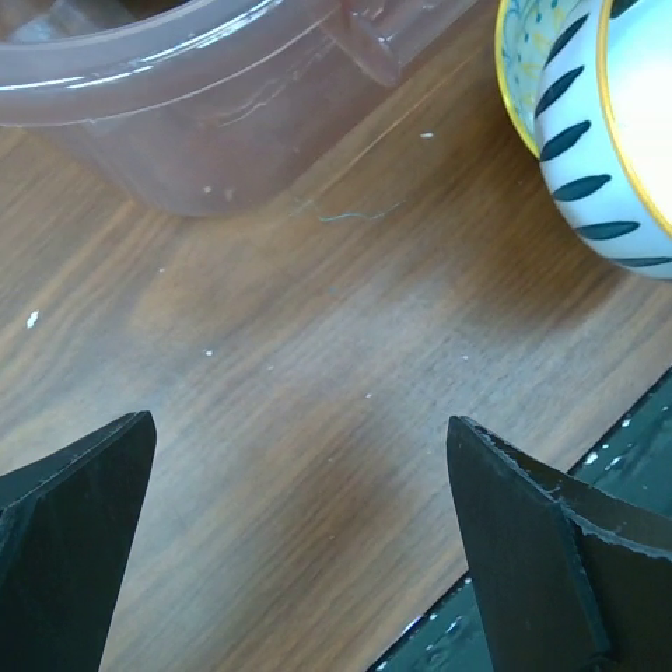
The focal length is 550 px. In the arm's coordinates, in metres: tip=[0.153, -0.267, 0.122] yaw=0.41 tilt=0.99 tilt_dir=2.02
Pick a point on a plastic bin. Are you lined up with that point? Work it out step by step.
Plastic bin: at (105, 83)
Where the gripper would land, going straight down: (318, 426)
Error right in the image ≈ -0.035 m
Error up in the image ≈ 0.070 m
Image right, in the arm's axes = (cos(yaw), sin(yaw)) = (cos(0.41), sin(0.41)) = (0.917, 0.399)
Image up, in the arm's axes = (-sin(yaw), cos(yaw)) = (-0.399, 0.917)
Move = error right × image right + error up × image up = -0.035 × (0.917, 0.399) + 0.070 × (-0.399, 0.917) = (-0.060, 0.050) m
Target = tip + move = (0.153, -0.267) + (-0.060, 0.050) = (0.093, -0.217) m
Length of the move = √((-0.060)² + 0.050²) = 0.078 m
Lined up (within 0.02 m)? 0.078 ≥ 0.02, so no
